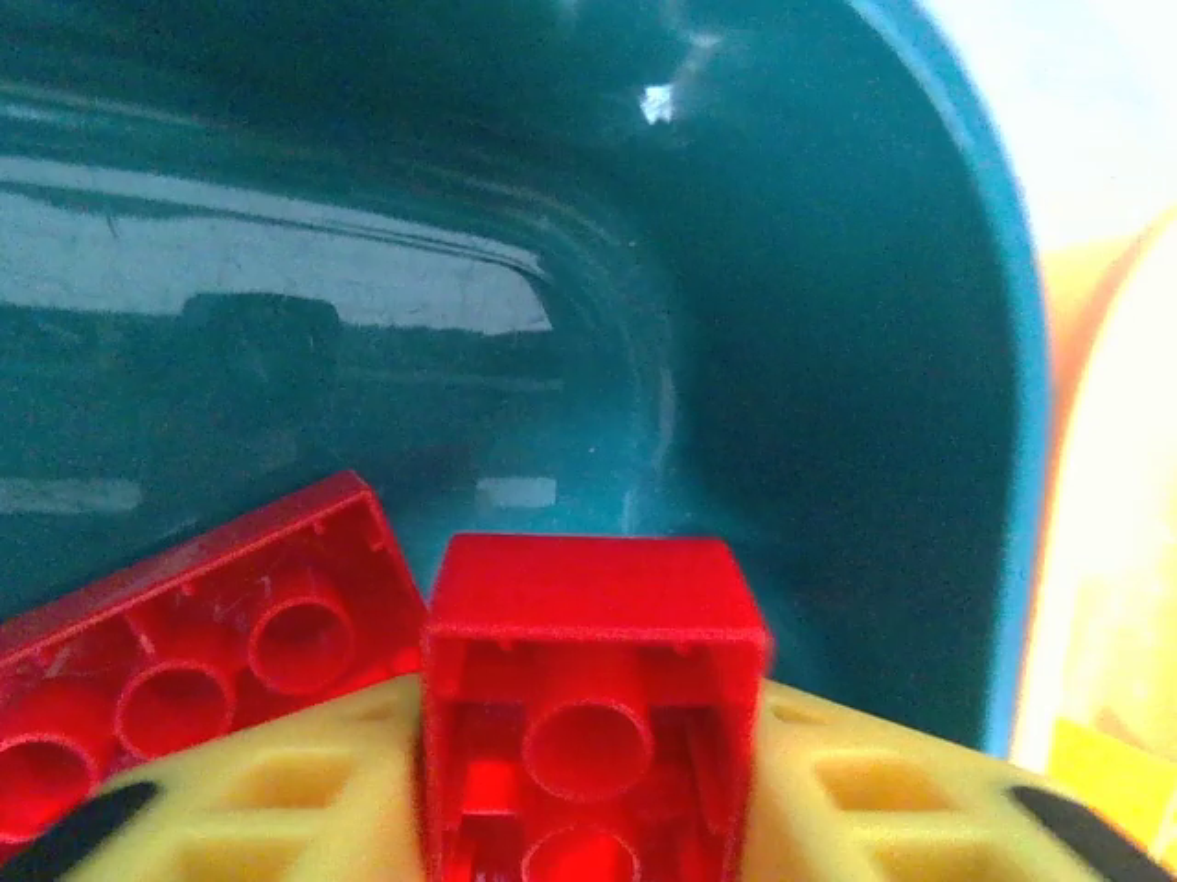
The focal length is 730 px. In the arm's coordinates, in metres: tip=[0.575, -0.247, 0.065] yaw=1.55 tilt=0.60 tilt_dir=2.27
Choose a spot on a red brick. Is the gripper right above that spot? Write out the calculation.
Red brick: pixel (593, 737)
Spot straight below the gripper: (582, 710)
Error right in the picture ≈ -0.008 m
Error up in the picture ≈ 0.007 m (measured parallel to the ground, though from here the point appears below the landing spot)
Picture right, in the arm's axes = (cos(yaw), sin(yaw)) = (cos(1.55), sin(1.55)) = (0.021, 1.000)
Picture up, in the arm's axes = (-sin(yaw), cos(yaw)) = (-1.000, 0.021)
Move = error right × picture right + error up × picture up = -0.008 × (0.021, 1.000) + 0.007 × (-1.000, 0.021) = (-0.007, -0.008) m
Goal = tip + move = (0.575, -0.247) + (-0.007, -0.008) = (0.568, -0.255) m
Length of the move = √((-0.007)² + (-0.008)²) = 0.011 m
Lined up (within 0.02 m)? 0.011 < 0.02, so yes
